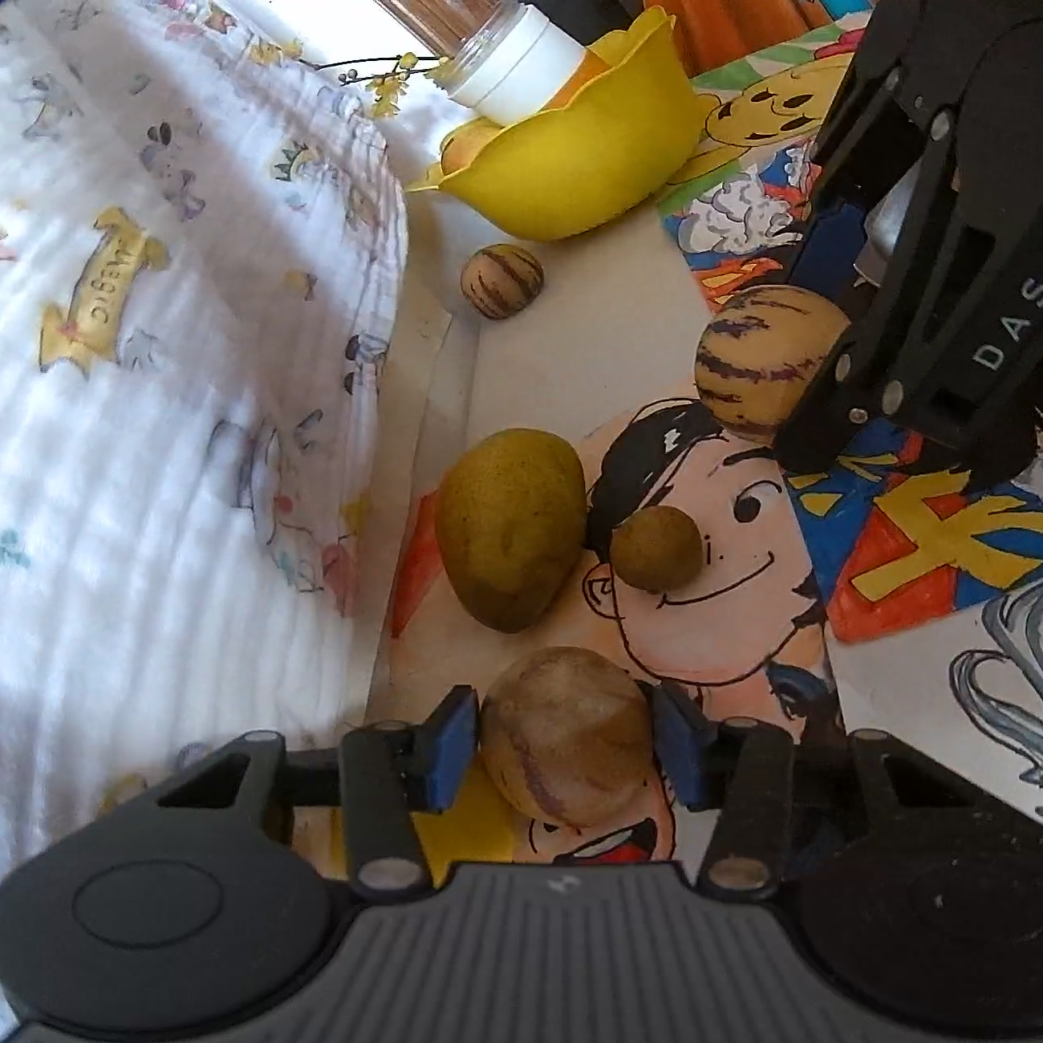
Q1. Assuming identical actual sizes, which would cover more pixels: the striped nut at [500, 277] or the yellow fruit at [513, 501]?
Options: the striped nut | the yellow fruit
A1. the yellow fruit

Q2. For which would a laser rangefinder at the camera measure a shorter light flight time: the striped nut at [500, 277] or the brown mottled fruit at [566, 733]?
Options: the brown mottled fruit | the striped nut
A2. the brown mottled fruit

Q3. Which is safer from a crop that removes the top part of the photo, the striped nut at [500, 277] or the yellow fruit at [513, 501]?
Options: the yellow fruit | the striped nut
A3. the yellow fruit

